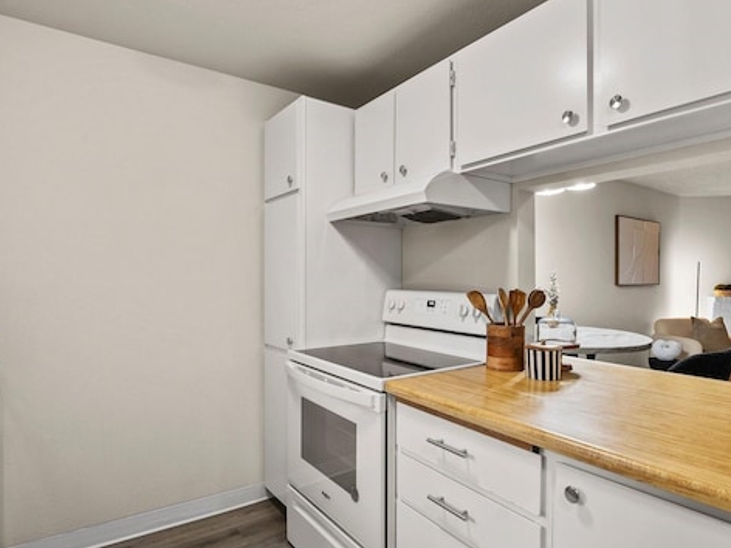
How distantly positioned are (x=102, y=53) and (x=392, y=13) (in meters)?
1.40

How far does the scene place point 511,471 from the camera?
1146 mm

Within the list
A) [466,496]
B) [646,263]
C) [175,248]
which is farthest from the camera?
[175,248]

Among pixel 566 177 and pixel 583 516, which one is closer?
pixel 583 516

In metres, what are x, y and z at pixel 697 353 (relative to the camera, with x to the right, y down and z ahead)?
(1.11, 0.27, 1.49)

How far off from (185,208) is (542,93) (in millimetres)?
1839

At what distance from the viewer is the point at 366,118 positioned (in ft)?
7.68

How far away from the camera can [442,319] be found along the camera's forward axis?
2.15 metres

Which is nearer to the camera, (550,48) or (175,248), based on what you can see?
(550,48)

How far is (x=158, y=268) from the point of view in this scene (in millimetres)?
2462

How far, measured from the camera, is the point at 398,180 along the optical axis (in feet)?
6.96

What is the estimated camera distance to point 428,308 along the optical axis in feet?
7.31

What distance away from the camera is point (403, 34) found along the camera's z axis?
2154 mm

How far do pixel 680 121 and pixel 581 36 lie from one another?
38cm

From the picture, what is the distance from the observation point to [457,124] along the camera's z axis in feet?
5.97

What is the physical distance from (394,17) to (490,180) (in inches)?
31.9

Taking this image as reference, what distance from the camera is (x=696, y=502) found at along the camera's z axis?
814 mm

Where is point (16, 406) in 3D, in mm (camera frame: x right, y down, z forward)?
(-1510, 578, 2164)

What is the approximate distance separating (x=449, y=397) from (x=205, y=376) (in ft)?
5.38

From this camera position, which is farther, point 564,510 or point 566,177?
point 566,177

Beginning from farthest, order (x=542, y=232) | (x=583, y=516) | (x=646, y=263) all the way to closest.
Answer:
(x=542, y=232) → (x=646, y=263) → (x=583, y=516)

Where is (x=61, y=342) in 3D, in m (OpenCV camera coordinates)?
(-1.37, 0.31, 2.25)

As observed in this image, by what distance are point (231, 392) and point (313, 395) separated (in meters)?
0.83
